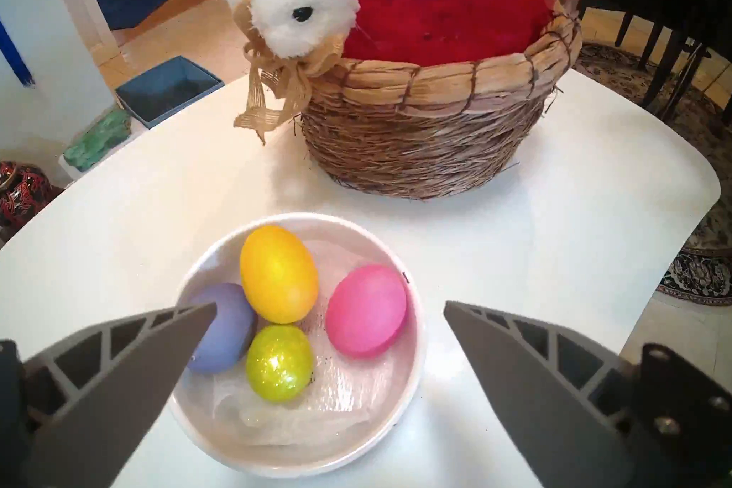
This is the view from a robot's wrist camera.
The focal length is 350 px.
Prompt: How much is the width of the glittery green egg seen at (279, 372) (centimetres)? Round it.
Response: About 3 centimetres.

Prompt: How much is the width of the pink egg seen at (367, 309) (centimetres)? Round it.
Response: About 4 centimetres.

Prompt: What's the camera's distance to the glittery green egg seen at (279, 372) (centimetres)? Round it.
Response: About 16 centimetres.

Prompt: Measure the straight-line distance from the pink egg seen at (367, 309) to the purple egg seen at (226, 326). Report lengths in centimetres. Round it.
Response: About 7 centimetres.

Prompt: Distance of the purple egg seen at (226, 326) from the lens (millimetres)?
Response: About 169 millimetres.

